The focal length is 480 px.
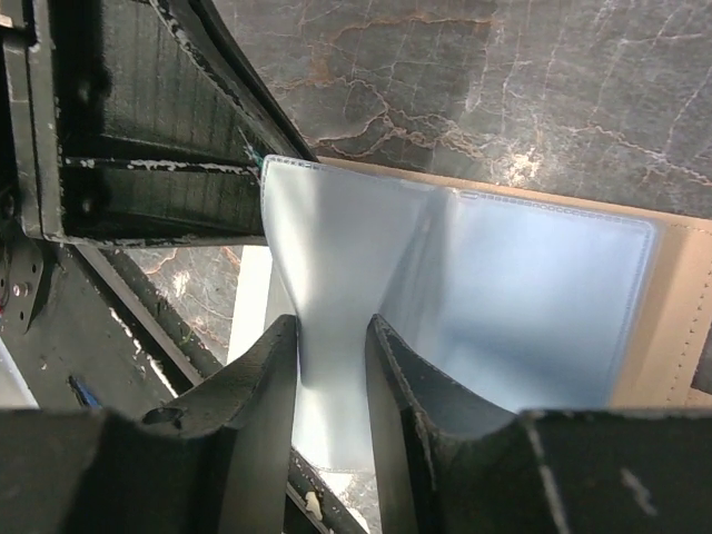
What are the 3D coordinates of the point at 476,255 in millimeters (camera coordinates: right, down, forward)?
(36, -3, 147)

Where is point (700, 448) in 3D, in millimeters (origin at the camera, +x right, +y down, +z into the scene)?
(23, 12, 32)

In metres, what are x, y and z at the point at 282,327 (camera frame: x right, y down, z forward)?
(-0.020, 0.016, 0.127)

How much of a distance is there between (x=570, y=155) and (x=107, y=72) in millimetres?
124

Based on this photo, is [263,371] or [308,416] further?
[308,416]

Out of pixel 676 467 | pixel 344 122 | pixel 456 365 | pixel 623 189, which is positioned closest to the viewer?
pixel 676 467

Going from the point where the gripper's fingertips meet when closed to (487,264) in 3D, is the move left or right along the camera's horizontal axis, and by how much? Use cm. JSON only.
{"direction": "right", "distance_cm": 4.7}

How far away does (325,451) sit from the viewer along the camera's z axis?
0.164 m

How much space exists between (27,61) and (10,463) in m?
0.098

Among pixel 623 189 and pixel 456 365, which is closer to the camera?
pixel 623 189

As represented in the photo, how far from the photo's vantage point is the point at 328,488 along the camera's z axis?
0.192 metres

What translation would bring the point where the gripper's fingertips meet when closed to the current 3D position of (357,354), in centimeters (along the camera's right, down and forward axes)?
(0.8, 1.0, 0.5)

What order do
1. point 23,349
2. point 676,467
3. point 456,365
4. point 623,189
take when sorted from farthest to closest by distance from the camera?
1. point 23,349
2. point 456,365
3. point 623,189
4. point 676,467

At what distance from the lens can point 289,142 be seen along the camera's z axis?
13.5cm

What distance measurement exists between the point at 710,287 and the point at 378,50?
0.125 meters

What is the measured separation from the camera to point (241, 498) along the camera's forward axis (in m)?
0.065

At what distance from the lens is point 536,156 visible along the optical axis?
0.143 meters

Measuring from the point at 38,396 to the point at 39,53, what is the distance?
12.11 inches

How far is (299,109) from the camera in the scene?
0.630ft

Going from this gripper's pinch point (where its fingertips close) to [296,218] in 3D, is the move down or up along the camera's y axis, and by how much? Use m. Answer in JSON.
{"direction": "up", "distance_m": 0.032}

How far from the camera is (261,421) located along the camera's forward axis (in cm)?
8.1

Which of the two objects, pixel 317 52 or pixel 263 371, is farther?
pixel 317 52

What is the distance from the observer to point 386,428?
0.094 meters

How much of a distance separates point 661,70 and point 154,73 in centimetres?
12.8

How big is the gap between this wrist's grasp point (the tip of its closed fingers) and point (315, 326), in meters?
0.005

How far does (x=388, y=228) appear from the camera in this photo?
0.154m
